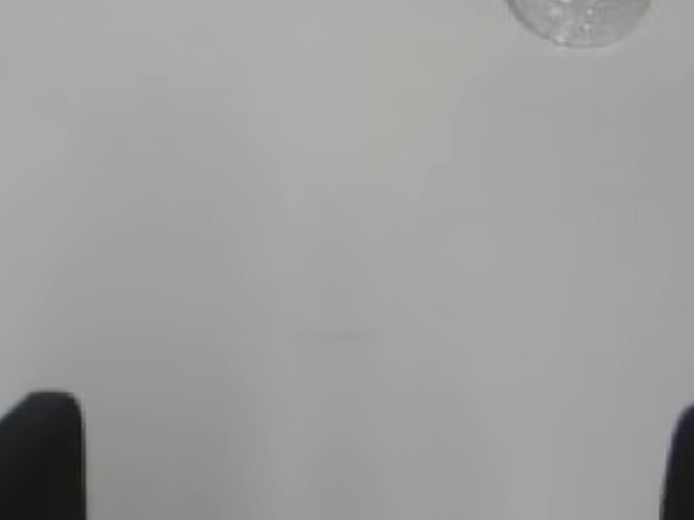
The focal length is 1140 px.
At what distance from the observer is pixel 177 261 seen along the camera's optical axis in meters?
0.427

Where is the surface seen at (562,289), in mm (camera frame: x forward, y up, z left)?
(418, -10, -79)

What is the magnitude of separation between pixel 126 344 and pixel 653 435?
18.1cm

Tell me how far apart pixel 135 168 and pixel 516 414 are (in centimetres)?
18.0

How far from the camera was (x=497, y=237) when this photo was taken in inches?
17.06

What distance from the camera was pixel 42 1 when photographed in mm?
520

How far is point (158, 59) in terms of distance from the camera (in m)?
0.496

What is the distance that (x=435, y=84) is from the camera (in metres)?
0.486

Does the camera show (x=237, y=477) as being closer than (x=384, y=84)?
Yes

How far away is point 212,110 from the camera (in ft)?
1.564

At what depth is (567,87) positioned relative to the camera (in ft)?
1.593

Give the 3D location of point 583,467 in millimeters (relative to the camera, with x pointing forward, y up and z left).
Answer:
(375, -66, -76)

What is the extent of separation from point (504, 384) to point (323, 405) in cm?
6.2

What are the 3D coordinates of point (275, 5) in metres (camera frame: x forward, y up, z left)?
(0.520, 0.118, 0.033)

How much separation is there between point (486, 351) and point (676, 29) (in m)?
0.200

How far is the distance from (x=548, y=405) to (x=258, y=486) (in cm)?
10.0

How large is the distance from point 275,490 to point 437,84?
0.197 meters

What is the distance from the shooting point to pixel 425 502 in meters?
0.367

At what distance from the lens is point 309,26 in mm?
511
